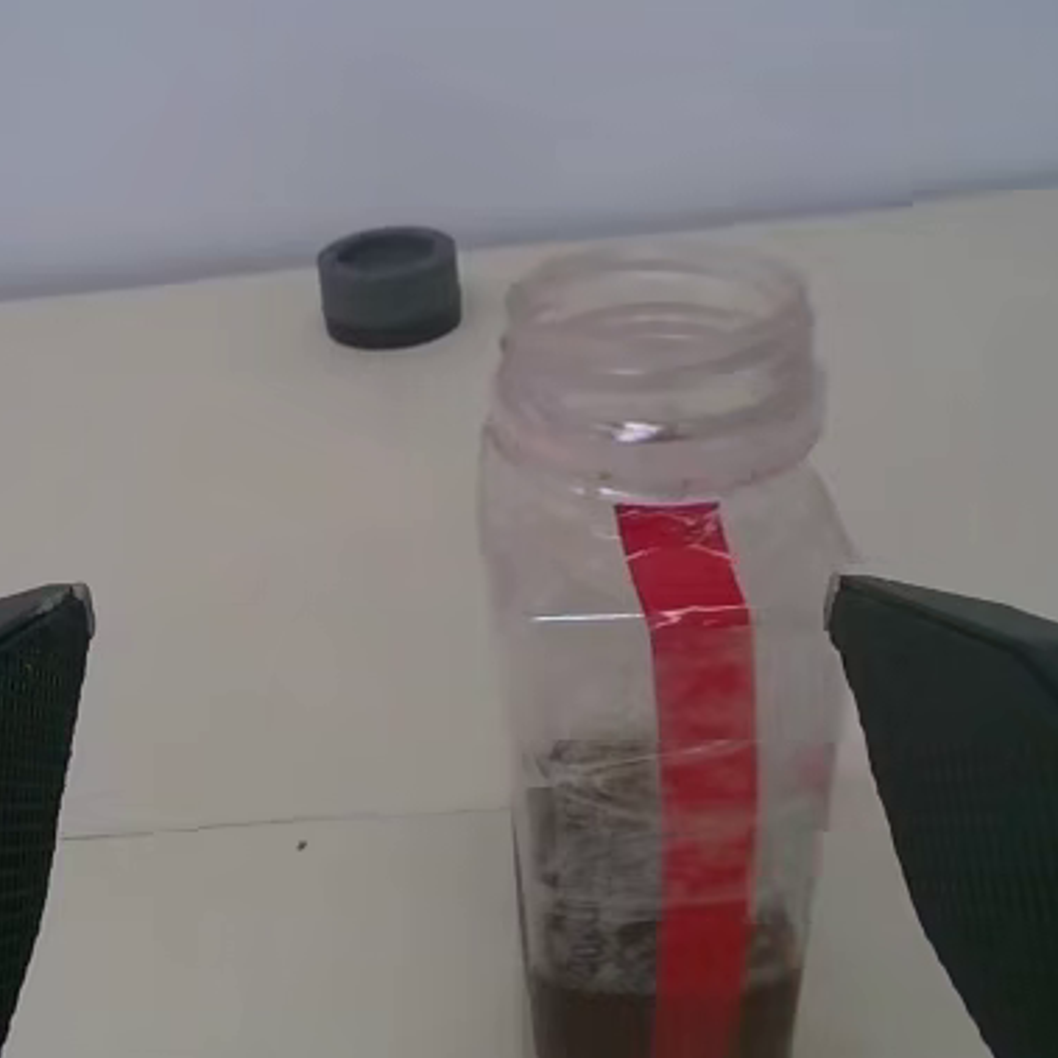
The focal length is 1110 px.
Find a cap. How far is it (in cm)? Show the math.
Location: (392, 294)
Endpoints: (321, 295), (457, 280)
Size in the image = sqrt((457 - 321)^2 + (295 - 280)^2) = 137 px
Real size: about 6.3 cm
Depth = focal length * real size / size in the image = 1110 * 6.3 / 137 = 51.0 cm
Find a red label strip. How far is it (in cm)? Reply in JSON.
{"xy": [676, 554], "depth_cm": 15.5}
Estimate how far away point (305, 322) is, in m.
0.556
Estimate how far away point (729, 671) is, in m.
0.135
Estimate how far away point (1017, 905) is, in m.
0.073
